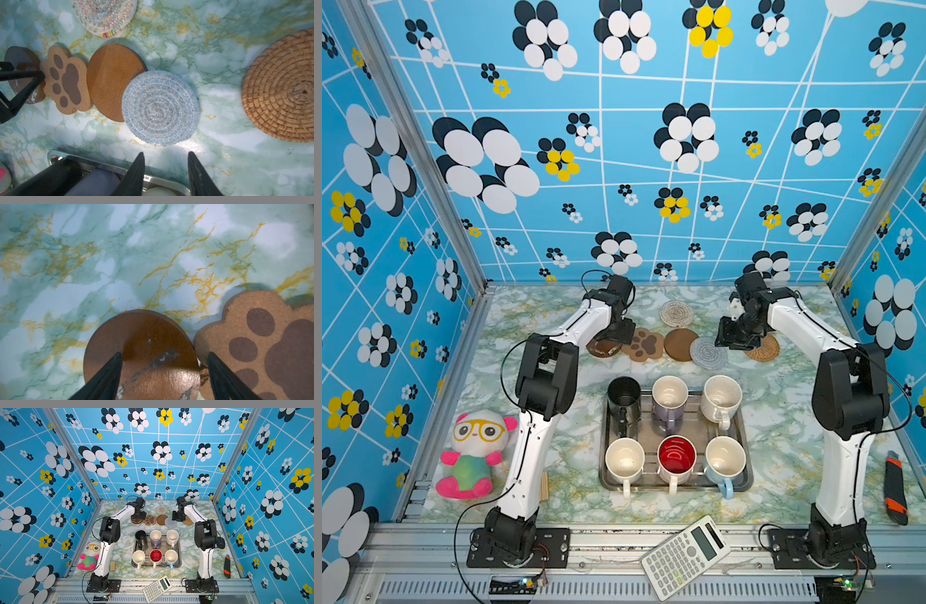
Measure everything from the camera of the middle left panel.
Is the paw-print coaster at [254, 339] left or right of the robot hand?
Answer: right
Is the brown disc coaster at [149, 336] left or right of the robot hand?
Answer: left
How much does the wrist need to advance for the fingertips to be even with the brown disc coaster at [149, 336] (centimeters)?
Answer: 0.9 cm
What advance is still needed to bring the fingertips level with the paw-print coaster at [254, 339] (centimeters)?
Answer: 0.6 cm
